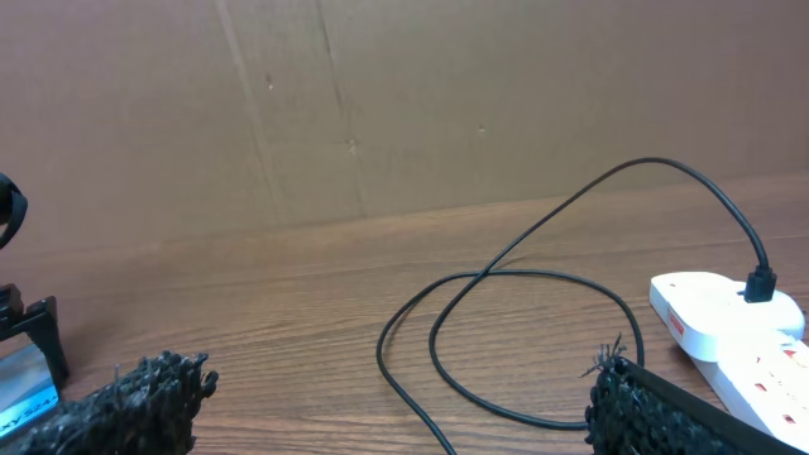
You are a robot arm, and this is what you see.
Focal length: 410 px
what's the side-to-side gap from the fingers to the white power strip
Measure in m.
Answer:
0.213 meters to the right
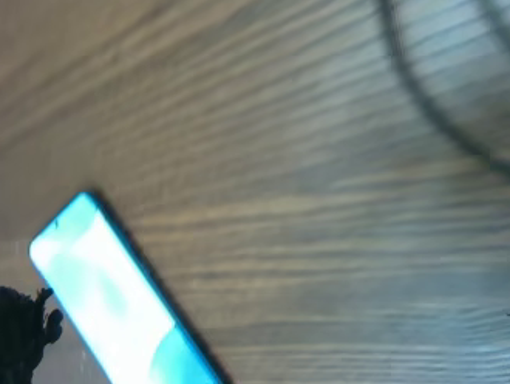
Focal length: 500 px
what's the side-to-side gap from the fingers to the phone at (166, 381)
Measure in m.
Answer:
0.075 meters to the left
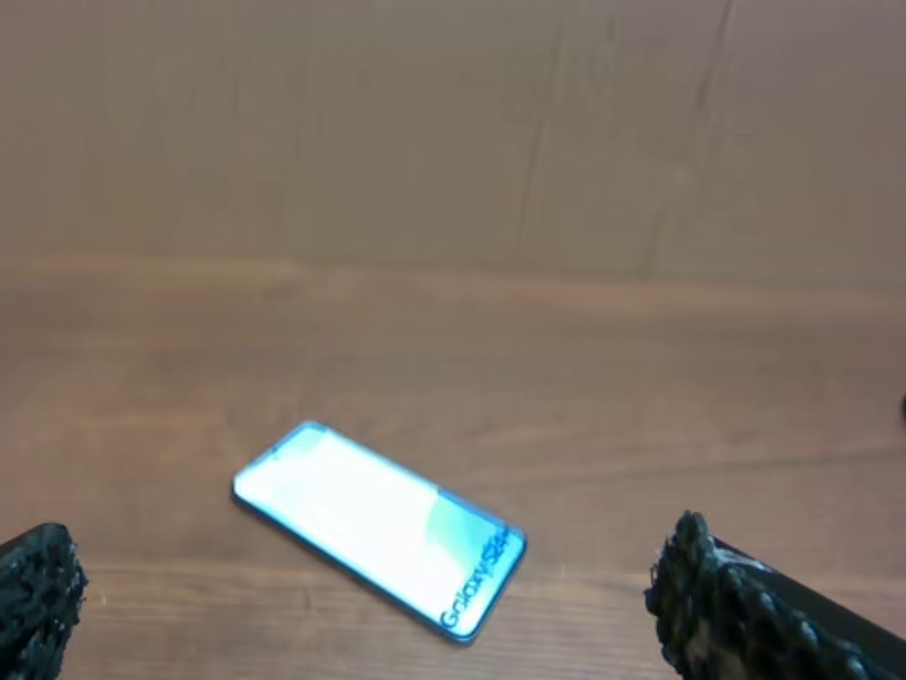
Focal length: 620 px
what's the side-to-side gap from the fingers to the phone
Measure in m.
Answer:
0.007 meters to the right
